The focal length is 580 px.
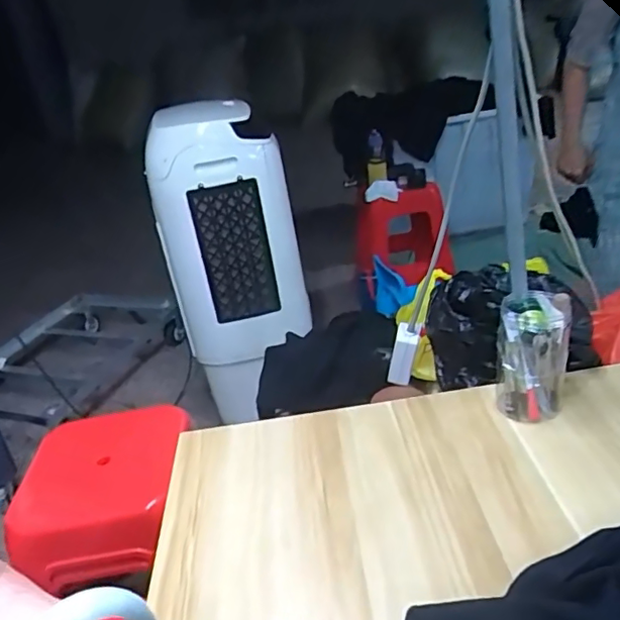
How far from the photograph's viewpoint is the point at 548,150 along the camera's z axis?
249.2cm

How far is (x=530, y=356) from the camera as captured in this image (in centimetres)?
71.6

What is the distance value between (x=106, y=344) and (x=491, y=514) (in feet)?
6.622

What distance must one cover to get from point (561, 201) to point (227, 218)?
1.815 metres

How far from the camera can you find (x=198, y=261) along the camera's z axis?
5.043ft

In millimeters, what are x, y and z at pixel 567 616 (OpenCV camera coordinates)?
(213, 253, 482)

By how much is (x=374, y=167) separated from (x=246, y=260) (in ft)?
3.160

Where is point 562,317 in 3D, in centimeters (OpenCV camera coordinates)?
(29.8, 0.9, 68.8)

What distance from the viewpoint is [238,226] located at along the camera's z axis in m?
1.479

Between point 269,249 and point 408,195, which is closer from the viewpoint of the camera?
point 269,249

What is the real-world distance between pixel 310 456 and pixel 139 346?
1.697 m

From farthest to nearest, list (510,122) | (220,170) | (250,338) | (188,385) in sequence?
(188,385), (250,338), (220,170), (510,122)

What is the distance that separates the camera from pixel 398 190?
2.204m

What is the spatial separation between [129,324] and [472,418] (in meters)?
2.234

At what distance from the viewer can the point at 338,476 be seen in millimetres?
713

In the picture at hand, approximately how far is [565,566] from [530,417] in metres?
0.238

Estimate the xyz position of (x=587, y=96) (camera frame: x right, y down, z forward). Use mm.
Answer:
(657, -506, 1383)

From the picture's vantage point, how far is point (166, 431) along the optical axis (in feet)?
3.852

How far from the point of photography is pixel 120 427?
1.183m

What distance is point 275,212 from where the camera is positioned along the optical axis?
155.8 centimetres

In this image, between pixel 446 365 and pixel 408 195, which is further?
pixel 408 195

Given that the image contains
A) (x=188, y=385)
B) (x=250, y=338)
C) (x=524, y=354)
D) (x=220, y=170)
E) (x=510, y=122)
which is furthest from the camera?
(x=188, y=385)

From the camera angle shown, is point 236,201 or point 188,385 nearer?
point 236,201
